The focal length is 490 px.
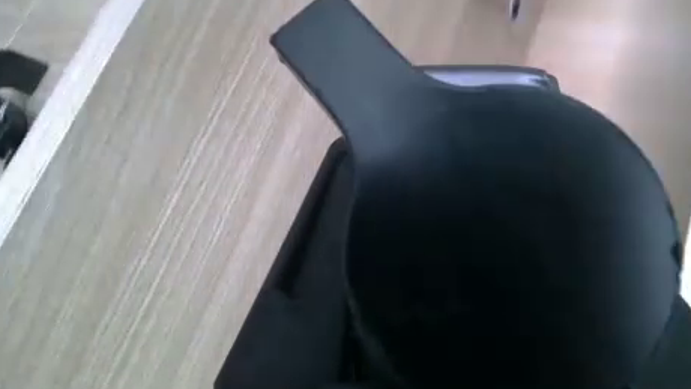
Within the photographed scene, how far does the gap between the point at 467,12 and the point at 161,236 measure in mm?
389

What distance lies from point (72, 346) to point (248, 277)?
0.341ft

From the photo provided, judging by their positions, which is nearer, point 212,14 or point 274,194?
point 212,14

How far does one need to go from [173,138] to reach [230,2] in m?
0.078

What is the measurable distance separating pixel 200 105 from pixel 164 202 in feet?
0.171

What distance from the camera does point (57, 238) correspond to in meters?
0.222

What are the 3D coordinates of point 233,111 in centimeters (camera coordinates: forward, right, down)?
(28.1, -6.2, -4.7)

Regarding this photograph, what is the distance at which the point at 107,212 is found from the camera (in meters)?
0.236

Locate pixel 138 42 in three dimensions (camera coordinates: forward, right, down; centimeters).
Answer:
(22.9, -9.2, -6.9)

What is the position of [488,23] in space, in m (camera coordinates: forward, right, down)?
(0.553, 0.167, -0.201)

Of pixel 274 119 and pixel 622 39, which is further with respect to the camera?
pixel 622 39

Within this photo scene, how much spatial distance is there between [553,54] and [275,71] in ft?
1.487

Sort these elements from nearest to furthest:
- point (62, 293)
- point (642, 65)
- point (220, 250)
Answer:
point (62, 293) < point (220, 250) < point (642, 65)

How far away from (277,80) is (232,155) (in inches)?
2.14

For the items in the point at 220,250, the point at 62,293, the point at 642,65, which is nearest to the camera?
the point at 62,293

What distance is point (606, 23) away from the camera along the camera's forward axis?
1.932ft

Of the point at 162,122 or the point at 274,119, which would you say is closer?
the point at 162,122

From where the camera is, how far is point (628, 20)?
573 mm

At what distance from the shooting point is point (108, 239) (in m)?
0.240

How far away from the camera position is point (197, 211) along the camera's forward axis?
0.910ft

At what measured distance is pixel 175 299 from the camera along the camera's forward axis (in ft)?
0.914

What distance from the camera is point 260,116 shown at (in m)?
0.298

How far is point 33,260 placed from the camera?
0.217 meters
